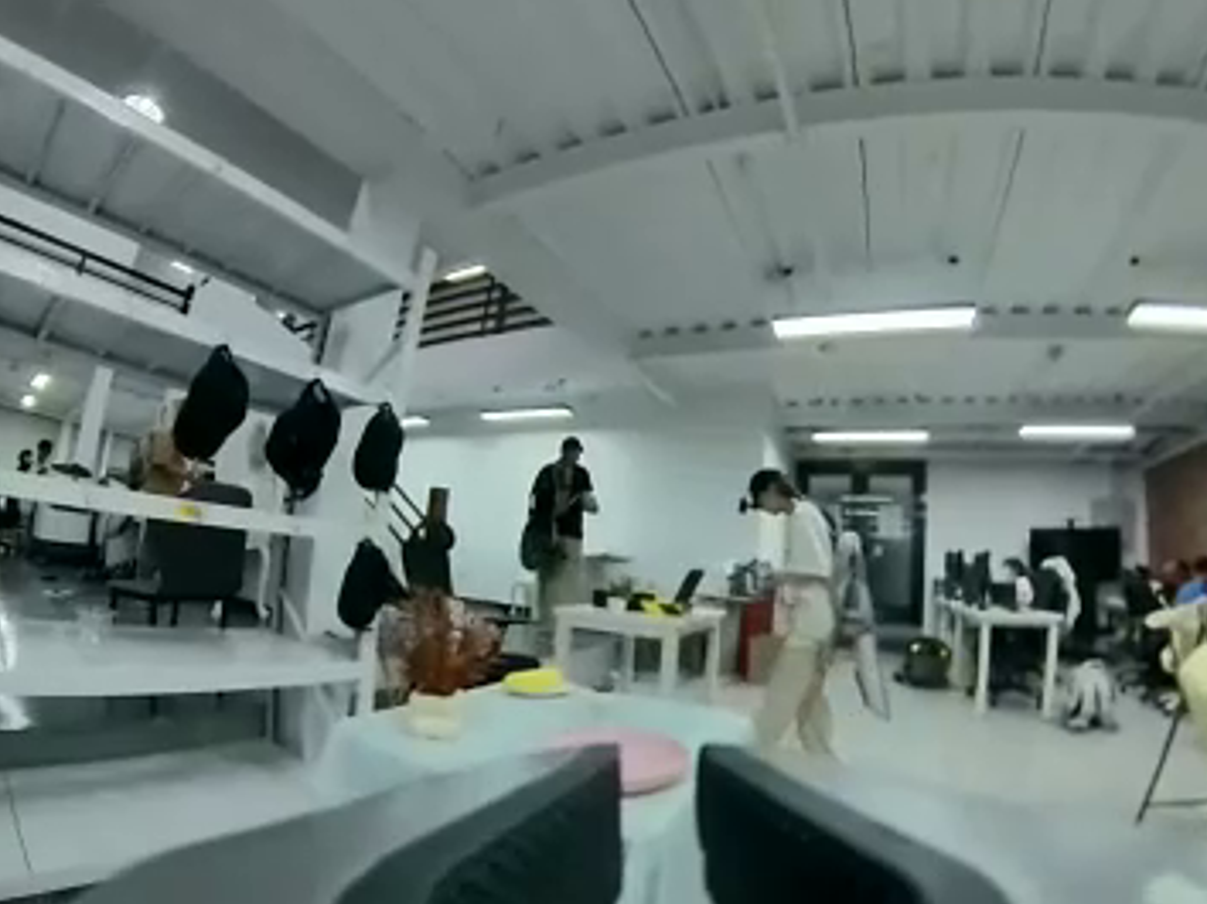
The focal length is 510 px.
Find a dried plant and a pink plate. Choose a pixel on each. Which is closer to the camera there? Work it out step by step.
Dried plant: at (444, 649), depth ≈ 84.9 cm
Pink plate: at (656, 765), depth ≈ 76.0 cm
Depths: 76.0 < 84.9
Closer: pink plate
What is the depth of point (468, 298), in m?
5.182
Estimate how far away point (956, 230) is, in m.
2.646
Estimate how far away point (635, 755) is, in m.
0.808
